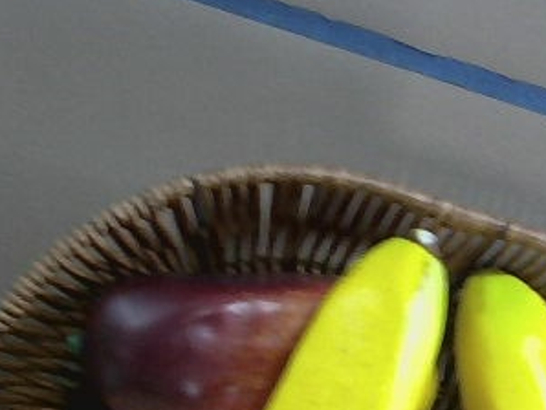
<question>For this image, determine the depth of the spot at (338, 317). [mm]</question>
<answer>245</answer>
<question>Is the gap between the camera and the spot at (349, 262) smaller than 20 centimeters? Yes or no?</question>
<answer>No.</answer>
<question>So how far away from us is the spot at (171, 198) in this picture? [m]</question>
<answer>0.278</answer>
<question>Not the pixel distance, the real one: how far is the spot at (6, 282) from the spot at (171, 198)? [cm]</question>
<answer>8.1</answer>
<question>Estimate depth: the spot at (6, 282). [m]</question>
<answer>0.311</answer>
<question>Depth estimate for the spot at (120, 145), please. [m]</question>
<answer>0.319</answer>
